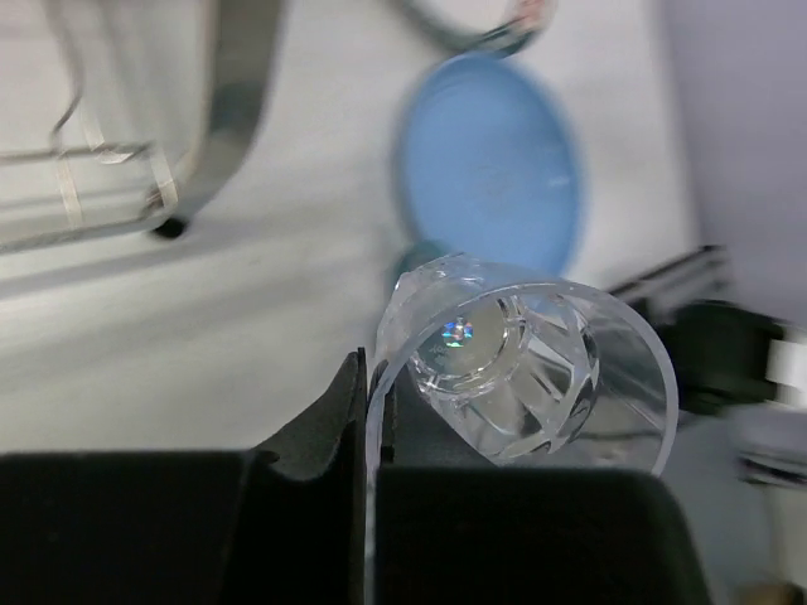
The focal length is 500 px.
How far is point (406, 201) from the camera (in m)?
0.35
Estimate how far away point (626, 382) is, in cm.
15.0
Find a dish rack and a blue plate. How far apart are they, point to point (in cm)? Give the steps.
Dish rack: at (133, 100), depth ~ 27.0 cm
Blue plate: at (488, 177), depth ~ 41.0 cm
Gap across the image ~ 22.1 cm
Depth gap = 41.0 - 27.0 = 14.0 cm
Straight-line distance = sqrt(gap across the image**2 + depth gap**2) = sqrt(22.1**2 + 14.0**2) = 26.2 cm
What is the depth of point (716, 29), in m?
0.57
